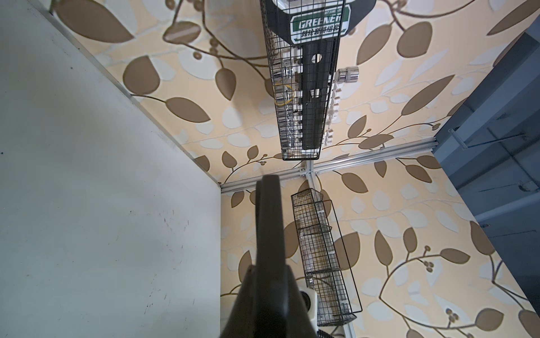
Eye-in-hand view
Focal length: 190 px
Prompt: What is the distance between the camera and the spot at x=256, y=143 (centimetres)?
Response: About 67.2 cm.

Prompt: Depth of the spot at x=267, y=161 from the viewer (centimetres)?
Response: About 77.9 cm.

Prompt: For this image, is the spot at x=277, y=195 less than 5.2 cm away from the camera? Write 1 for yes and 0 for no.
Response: 0

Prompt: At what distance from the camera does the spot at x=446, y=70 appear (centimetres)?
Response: About 51.6 cm.

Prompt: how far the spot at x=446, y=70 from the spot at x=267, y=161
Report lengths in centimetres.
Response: About 60.2 cm.

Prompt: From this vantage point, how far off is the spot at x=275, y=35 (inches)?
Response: About 9.7 in.

